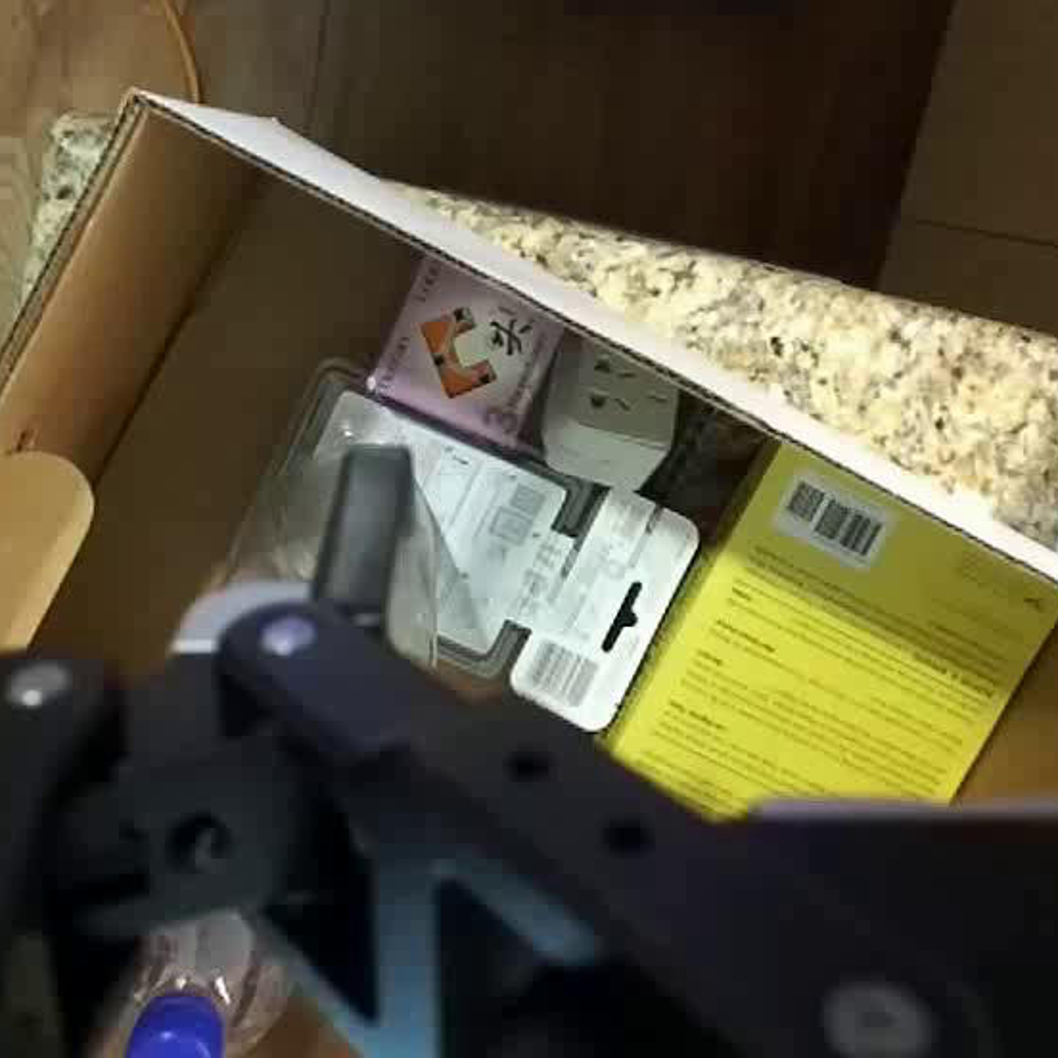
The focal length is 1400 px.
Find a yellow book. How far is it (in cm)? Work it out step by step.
Location: (861, 629)
Endpoints: (685, 590), (976, 752)
Size in the image = sqrt((976 - 685)**2 + (752 - 590)**2) = 333 px
True size ~ 14.3 cm
Distance from the camera = focal length * true size / size in the image = 1400 * 14.3 / 333 = 60.1 cm
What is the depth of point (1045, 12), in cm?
113.1
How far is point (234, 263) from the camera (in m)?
0.59
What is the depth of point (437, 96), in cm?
143.9
